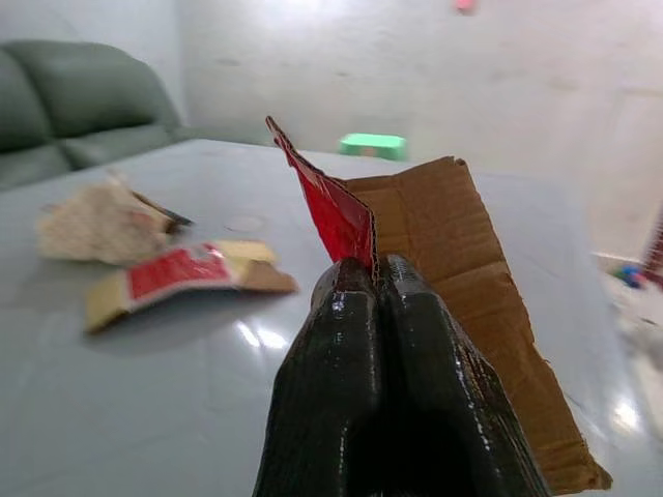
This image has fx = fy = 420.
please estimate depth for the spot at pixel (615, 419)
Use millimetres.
Roughly 251 mm from the viewpoint.
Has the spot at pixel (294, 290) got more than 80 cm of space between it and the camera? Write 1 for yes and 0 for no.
0
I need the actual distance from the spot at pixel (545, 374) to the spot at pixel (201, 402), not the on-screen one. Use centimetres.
approx 20.1 cm
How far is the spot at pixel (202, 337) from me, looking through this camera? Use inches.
Roughly 12.2 in.
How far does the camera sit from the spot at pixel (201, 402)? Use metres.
0.251 m or so.
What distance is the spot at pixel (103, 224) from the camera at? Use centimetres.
38.5 cm or so.
